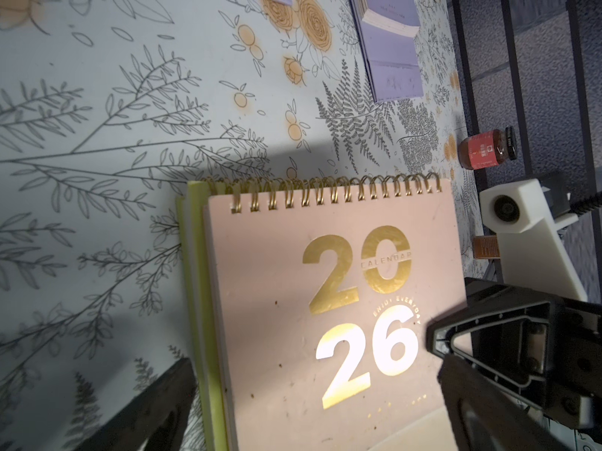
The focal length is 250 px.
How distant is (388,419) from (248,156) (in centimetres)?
16.1

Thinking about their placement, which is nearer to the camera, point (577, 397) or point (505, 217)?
point (577, 397)

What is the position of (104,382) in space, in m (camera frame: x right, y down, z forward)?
(-0.075, 0.057, 0.103)

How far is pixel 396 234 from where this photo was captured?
14.2cm

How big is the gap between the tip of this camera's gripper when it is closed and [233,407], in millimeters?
42

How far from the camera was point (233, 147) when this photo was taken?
0.15 meters

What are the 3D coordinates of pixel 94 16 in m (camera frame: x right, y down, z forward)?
(-0.086, -0.082, 0.111)

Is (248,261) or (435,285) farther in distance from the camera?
(435,285)

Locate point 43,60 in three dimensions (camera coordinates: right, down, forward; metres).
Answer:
(-0.095, -0.057, 0.099)

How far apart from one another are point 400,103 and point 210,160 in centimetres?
27.5

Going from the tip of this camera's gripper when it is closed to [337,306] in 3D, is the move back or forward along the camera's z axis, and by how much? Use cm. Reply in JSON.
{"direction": "forward", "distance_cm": 3.2}

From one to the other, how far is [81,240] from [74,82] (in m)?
0.06

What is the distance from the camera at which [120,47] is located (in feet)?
0.38

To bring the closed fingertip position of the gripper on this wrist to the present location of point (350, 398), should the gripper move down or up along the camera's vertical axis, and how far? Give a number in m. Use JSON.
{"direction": "down", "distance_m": 0.032}

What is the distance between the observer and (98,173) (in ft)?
0.35

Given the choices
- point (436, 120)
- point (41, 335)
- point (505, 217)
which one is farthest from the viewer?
point (436, 120)

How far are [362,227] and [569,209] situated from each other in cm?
15.8

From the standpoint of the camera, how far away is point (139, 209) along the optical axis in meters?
0.12

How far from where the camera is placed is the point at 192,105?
135 mm

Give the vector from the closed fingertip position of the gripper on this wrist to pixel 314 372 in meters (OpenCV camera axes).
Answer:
(0.001, 0.016, 0.026)

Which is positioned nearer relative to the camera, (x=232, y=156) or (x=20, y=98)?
(x=20, y=98)

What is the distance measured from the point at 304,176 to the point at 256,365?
0.392ft

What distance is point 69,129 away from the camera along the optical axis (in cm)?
10.2

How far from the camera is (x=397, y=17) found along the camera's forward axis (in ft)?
0.98

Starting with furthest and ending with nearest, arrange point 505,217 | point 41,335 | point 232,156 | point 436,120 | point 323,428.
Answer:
1. point 436,120
2. point 505,217
3. point 232,156
4. point 323,428
5. point 41,335

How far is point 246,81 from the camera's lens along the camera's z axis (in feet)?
0.52

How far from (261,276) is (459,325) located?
127 millimetres
